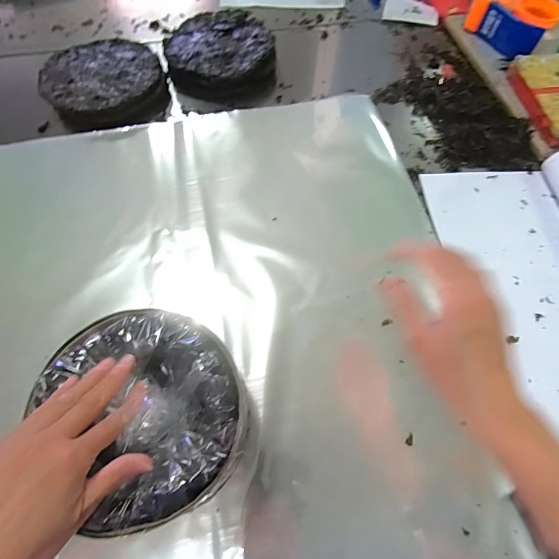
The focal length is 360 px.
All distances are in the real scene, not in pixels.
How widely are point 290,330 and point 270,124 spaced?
1.228 feet

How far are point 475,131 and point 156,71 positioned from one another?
0.55 meters

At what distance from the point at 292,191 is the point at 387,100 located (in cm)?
27.6

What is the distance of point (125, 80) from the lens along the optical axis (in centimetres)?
63.2

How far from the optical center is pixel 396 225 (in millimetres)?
528

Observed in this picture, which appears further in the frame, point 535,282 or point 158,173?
point 158,173

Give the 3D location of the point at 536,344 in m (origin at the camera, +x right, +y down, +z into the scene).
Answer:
(0.321, 0.082, 0.445)

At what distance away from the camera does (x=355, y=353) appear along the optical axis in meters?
0.44

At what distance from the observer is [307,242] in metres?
0.51

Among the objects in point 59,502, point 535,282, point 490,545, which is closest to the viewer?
point 59,502

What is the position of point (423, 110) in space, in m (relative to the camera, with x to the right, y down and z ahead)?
(0.257, -0.302, 0.636)

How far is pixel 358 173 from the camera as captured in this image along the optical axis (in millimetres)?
575

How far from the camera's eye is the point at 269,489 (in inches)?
15.20

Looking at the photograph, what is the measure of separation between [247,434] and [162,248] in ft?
0.91

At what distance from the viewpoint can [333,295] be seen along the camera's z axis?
0.47m

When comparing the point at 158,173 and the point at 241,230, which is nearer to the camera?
the point at 241,230

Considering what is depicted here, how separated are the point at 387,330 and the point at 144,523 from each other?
0.32 m

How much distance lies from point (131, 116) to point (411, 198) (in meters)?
0.50

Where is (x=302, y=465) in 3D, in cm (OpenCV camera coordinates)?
(2.5, 21.0, 40.2)

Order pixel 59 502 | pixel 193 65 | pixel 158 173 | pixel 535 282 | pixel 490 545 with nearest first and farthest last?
pixel 59 502
pixel 490 545
pixel 535 282
pixel 158 173
pixel 193 65

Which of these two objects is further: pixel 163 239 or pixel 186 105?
pixel 186 105

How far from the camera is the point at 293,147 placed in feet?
1.95

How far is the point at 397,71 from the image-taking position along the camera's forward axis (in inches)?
27.39
